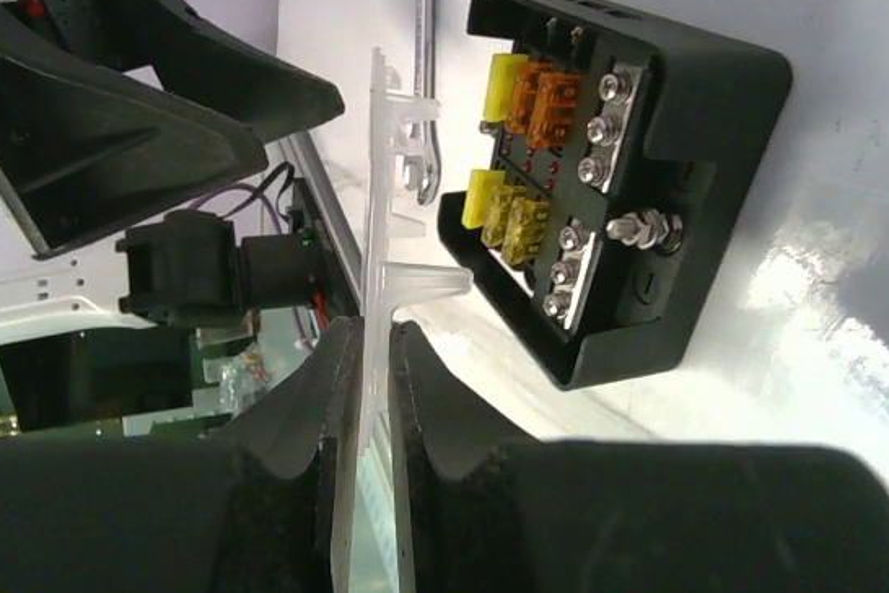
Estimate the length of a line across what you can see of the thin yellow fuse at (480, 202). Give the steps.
Actual size ≈ 1.9 cm
Edges: (475, 228), (488, 170)
Size in the image = sqrt((488 - 475)^2 + (228 - 170)^2) = 59 px
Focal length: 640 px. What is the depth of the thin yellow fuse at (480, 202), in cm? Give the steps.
Depth = focal length * actual size / size in the image = 640 * 1.9 / 59 = 20.6 cm
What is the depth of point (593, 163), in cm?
15.1
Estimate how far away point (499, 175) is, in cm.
19.4
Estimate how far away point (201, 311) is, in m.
0.492
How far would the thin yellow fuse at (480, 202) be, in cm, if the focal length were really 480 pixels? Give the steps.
Depth = focal length * actual size / size in the image = 480 * 1.9 / 59 = 15.5 cm
